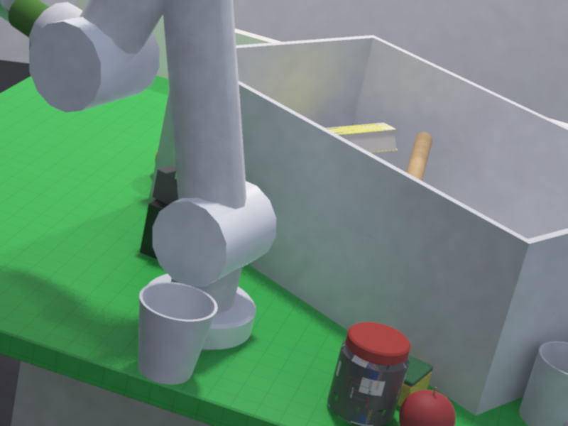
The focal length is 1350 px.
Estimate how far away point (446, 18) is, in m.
5.23
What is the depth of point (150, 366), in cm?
145.4
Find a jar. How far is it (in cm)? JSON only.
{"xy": [369, 374], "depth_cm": 143.4}
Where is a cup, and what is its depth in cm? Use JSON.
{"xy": [170, 336], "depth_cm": 142.7}
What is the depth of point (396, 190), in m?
1.58
